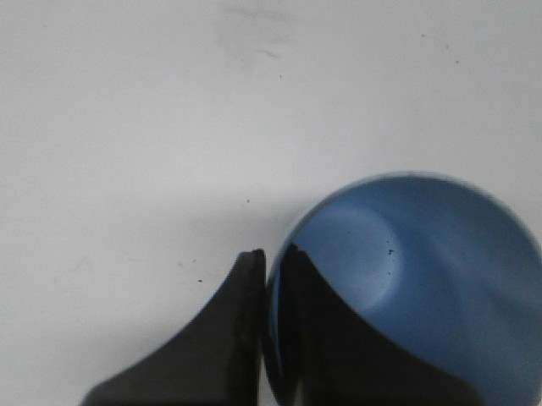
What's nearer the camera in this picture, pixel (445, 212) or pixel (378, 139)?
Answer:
pixel (445, 212)
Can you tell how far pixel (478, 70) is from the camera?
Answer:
211 mm
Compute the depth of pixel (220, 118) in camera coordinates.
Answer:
202 mm
